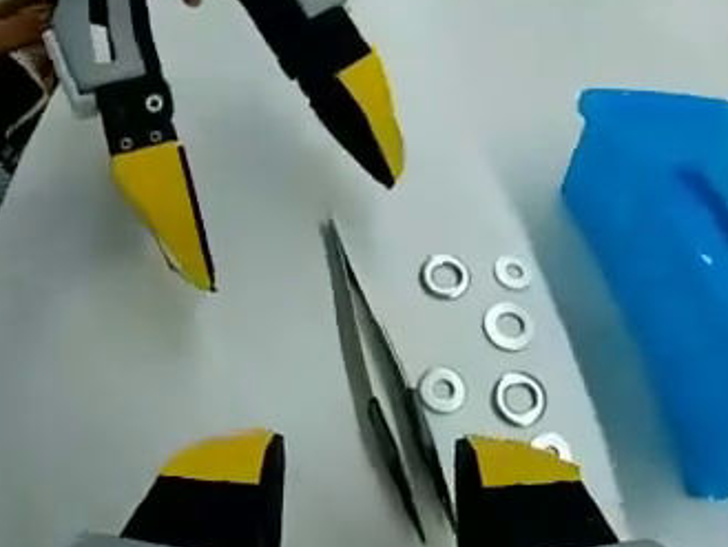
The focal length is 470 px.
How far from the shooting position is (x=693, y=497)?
121mm

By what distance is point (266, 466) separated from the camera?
0.303 feet

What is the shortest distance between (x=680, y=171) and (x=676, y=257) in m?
0.11

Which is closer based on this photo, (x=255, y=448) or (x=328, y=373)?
(x=255, y=448)

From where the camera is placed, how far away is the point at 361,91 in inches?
5.98

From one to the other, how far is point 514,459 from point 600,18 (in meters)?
0.40

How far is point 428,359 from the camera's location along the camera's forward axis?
0.15m

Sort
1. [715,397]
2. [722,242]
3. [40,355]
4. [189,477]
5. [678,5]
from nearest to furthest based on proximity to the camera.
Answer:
[189,477] < [715,397] < [40,355] < [722,242] < [678,5]

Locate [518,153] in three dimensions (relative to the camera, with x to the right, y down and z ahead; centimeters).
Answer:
(7.6, -5.8, 21.5)

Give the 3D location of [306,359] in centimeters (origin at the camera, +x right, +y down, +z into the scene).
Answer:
(-1.9, 2.8, 15.1)

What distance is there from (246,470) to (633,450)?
0.13 meters

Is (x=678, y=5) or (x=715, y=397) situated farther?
(x=678, y=5)

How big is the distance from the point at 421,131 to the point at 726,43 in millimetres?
443

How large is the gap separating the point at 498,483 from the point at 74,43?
154mm

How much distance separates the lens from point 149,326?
6.06 inches

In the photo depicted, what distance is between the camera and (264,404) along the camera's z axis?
142mm

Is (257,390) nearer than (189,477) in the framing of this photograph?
No

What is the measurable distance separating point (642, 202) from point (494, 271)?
6.2cm

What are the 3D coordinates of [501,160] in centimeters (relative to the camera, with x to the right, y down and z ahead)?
(6.6, -5.3, 21.2)

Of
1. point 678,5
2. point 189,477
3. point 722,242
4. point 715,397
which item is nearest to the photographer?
point 189,477

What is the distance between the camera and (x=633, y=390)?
146 millimetres

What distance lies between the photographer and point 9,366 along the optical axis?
0.14 m

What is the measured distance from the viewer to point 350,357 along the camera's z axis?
0.15 meters
